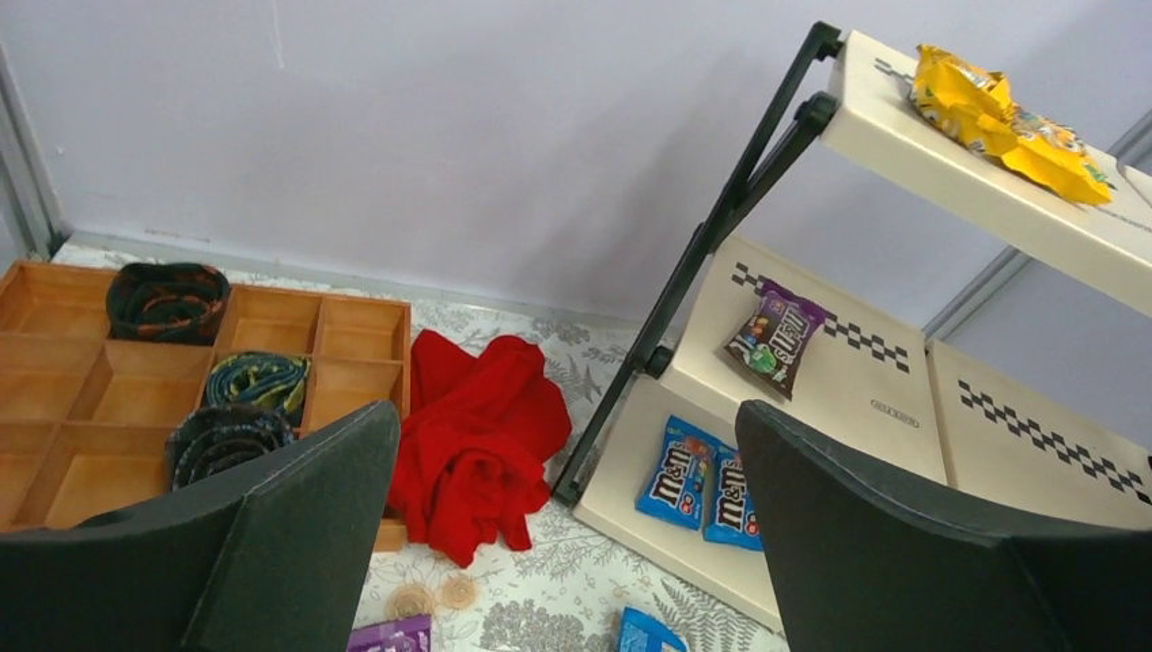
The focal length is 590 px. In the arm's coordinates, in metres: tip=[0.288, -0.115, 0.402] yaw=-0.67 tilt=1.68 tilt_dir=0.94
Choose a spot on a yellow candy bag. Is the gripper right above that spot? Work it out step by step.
Yellow candy bag: at (962, 94)
Where the gripper would land: (446, 631)
Offset right in the picture ≈ 0.204 m
Offset up in the picture ≈ 0.228 m
Picture right, in the arm's axes = (cos(yaw), sin(yaw)) = (cos(-0.67), sin(-0.67)) = (0.784, -0.621)
Picture up, in the arm's axes = (-sin(yaw), cos(yaw)) = (0.621, 0.784)
Move = offset right * picture right + offset up * picture up = 0.204 * (0.784, -0.621) + 0.228 * (0.621, 0.784) = (0.302, 0.052) m
New position = tip + move = (0.288, -0.115) + (0.302, 0.052) = (0.590, -0.063) m
Distance to move = sqrt(0.302^2 + 0.052^2) = 0.306 m
Lined up (within 0.02 m)? 0.306 >= 0.02, so no
